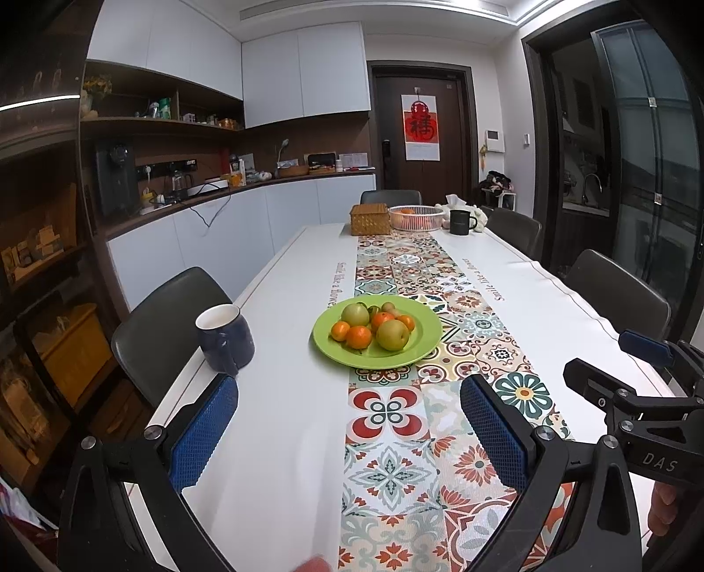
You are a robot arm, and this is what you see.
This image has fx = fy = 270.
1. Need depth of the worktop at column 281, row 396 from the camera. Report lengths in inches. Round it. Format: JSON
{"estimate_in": 14}
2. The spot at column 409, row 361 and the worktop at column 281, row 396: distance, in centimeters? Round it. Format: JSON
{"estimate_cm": 18}
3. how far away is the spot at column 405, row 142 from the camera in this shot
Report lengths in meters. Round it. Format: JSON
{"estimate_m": 2.16}
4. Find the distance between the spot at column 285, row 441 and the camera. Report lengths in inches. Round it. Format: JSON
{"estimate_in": 11}
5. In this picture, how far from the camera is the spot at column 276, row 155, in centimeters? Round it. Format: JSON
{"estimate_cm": 209}
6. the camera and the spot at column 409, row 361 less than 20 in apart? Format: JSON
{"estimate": true}
